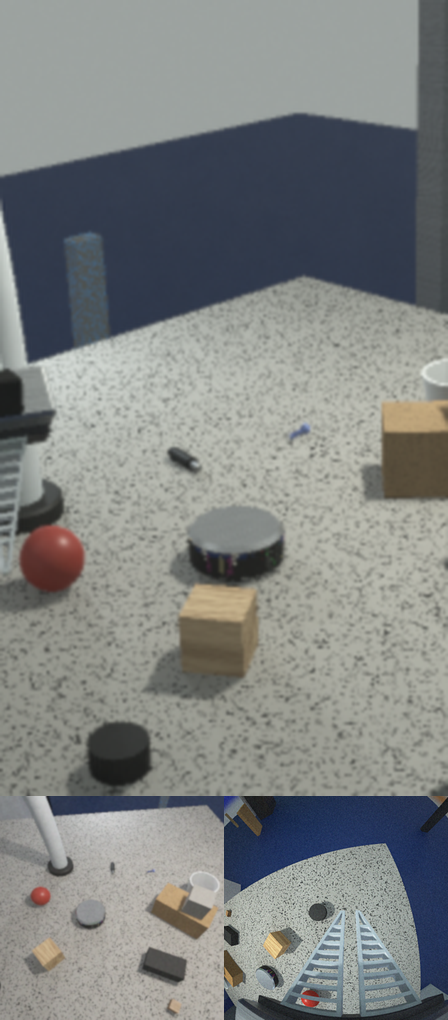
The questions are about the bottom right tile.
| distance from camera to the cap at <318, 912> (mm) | 254 |
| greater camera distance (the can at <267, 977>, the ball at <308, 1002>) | can |
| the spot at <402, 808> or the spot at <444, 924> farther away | spot at <402, 808> |
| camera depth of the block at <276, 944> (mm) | 227 |
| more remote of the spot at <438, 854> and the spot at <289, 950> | spot at <438, 854> |
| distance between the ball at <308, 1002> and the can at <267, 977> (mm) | 149 |
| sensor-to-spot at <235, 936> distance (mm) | 278 |
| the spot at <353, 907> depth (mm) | 272 |
